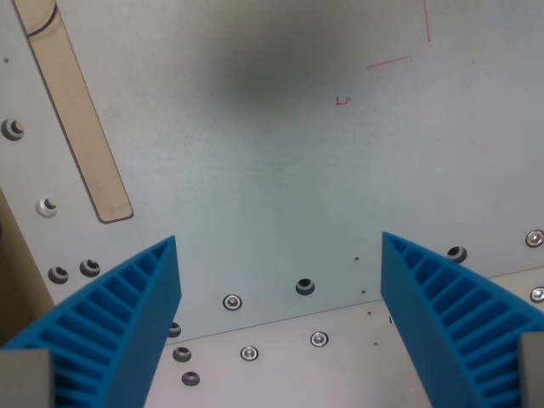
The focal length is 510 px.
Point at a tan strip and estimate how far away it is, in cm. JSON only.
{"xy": [76, 119], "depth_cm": 47.4}
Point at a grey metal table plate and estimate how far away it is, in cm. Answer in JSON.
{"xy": [272, 169], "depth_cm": 49.8}
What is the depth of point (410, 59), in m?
0.453
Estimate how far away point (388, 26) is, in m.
0.440
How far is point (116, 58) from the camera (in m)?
0.450
